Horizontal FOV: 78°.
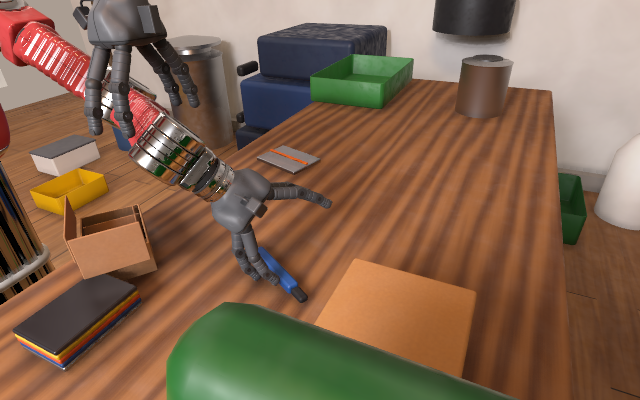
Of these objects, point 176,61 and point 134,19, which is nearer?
point 134,19

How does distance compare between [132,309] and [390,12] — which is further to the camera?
[390,12]

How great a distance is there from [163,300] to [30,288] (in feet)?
0.761

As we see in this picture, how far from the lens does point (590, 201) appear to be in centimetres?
211.7

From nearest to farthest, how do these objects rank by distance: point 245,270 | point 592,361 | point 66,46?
point 245,270 < point 66,46 < point 592,361

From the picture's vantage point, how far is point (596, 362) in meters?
1.285

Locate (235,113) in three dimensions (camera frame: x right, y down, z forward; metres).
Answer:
(-0.673, -0.689, 3.132)

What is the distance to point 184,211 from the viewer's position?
83.1 cm

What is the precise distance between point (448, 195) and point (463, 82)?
0.565 m

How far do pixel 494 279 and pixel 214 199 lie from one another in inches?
17.85

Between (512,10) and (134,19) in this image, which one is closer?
(134,19)

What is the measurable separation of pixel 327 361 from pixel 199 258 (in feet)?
1.848

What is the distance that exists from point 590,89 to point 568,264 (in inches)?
38.32

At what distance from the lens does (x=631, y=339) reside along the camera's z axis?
1358 mm

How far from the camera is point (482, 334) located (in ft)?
1.774

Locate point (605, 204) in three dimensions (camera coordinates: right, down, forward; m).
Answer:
(1.409, 0.022, 1.942)

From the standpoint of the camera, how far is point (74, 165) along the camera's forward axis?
2.595m

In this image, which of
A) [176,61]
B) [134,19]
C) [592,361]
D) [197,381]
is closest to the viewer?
[197,381]

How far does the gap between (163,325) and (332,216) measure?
372mm

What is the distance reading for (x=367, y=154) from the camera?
3.442 ft

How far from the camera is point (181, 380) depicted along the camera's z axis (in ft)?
0.605

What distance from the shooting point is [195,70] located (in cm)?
253.9

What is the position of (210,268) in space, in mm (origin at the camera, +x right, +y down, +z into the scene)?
(-187, 117, 673)
